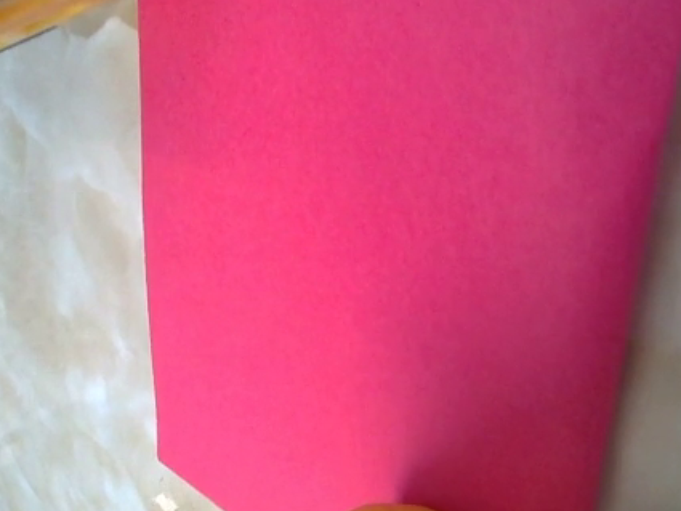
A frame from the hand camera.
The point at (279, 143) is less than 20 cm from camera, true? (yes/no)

Yes.

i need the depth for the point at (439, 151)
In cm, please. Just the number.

8

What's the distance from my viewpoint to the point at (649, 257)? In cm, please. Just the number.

6

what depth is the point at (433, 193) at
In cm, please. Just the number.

8

